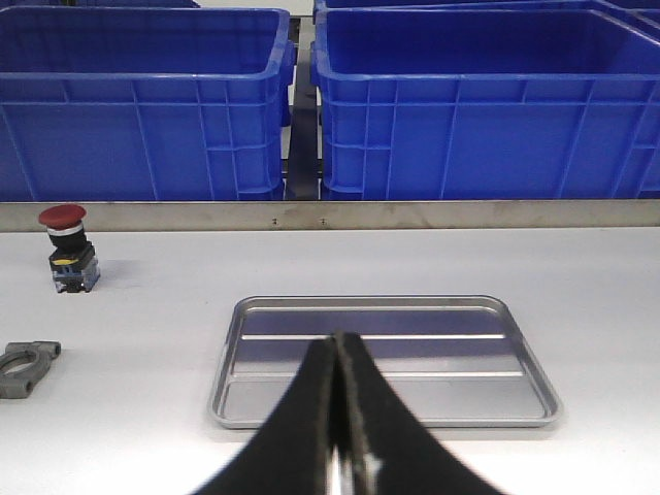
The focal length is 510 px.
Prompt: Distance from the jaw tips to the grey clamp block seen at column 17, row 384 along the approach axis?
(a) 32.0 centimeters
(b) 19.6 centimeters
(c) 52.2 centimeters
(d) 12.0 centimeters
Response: (b)

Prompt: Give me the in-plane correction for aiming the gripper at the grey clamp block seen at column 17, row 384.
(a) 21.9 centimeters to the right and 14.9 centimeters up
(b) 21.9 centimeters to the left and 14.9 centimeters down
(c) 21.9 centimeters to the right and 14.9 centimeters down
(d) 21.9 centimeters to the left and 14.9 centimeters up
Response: (b)

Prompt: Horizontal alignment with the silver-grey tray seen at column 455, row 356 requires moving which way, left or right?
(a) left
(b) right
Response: (b)

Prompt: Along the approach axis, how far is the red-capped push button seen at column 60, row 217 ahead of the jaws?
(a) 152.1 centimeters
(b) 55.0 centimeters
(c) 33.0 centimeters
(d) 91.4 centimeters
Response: (c)

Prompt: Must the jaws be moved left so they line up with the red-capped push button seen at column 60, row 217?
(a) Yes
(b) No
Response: (a)

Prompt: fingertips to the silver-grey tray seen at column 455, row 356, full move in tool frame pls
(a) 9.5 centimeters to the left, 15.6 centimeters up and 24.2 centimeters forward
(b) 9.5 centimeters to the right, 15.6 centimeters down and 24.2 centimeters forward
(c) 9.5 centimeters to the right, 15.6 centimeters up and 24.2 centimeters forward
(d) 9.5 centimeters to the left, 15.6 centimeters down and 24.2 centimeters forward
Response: (b)

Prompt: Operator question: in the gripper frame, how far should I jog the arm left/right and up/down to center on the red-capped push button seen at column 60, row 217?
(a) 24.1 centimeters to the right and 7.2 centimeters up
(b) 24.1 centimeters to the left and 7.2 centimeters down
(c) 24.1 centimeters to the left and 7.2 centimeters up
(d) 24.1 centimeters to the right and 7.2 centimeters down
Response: (b)

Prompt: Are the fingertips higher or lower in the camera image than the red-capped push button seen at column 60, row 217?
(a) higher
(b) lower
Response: (b)

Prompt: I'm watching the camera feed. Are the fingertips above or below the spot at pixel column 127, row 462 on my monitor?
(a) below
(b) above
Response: (b)

